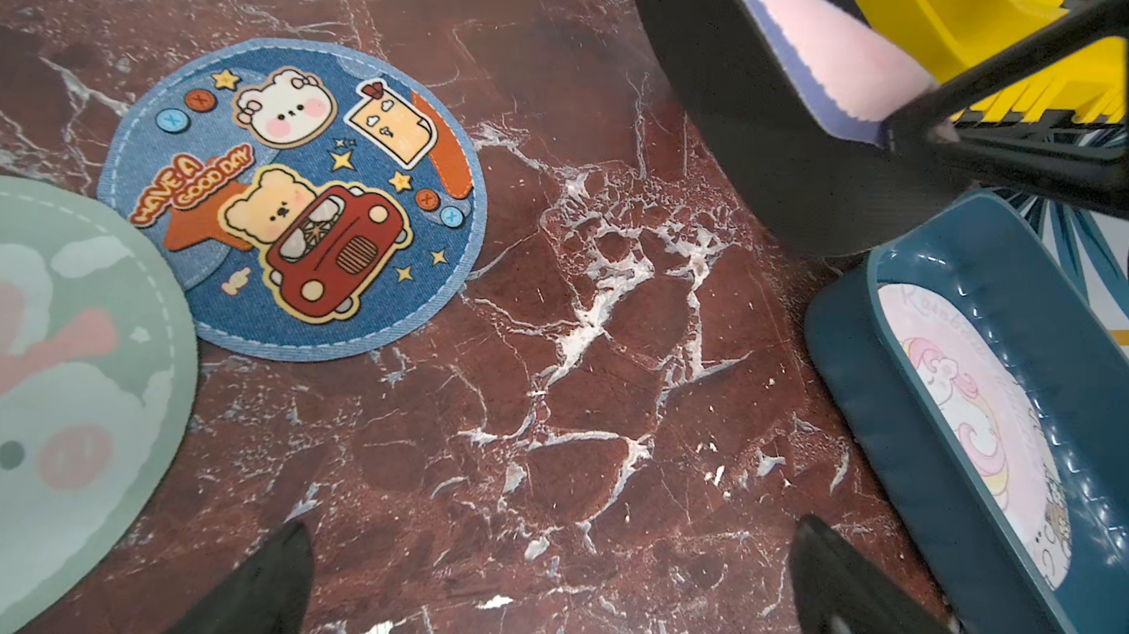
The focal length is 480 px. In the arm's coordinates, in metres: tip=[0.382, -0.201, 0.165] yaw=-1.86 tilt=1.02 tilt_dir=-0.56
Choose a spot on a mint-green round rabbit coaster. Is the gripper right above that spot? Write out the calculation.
Mint-green round rabbit coaster: at (6, 403)
Where the gripper would land: (420, 539)
Gap right in the image ≈ -0.158 m
Gap up in the image ≈ 0.042 m
Image right, in the arm's axes = (cos(yaw), sin(yaw)) = (cos(-1.86), sin(-1.86)) = (-0.285, -0.958)
Image up, in the arm's axes = (-sin(yaw), cos(yaw)) = (0.958, -0.285)
Move = gap right · image right + gap up · image up = -0.158 · (-0.285, -0.958) + 0.042 · (0.958, -0.285) = (0.085, 0.139) m
New position = tip + move = (0.382, -0.201) + (0.085, 0.139) = (0.467, -0.062) m
Length of the move = √(0.085² + 0.139²) = 0.163 m
Lined up (within 0.02 m)? 0.163 ≥ 0.02, so no
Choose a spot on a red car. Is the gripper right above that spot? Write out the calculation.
Red car: at (345, 250)
Where the gripper would land: (420, 539)
Gap right in the image ≈ -0.055 m
Gap up in the image ≈ 0.124 m
Image right, in the arm's axes = (cos(yaw), sin(yaw)) = (cos(-1.86), sin(-1.86)) = (-0.285, -0.958)
Image up, in the arm's axes = (-sin(yaw), cos(yaw)) = (0.958, -0.285)
Move = gap right · image right + gap up · image up = -0.055 · (-0.285, -0.958) + 0.124 · (0.958, -0.285) = (0.134, 0.017) m
New position = tip + move = (0.382, -0.201) + (0.134, 0.017) = (0.516, -0.184) m
Length of the move = √(0.134² + 0.017²) = 0.135 m
Lined up (within 0.02 m)? 0.135 ≥ 0.02, so no
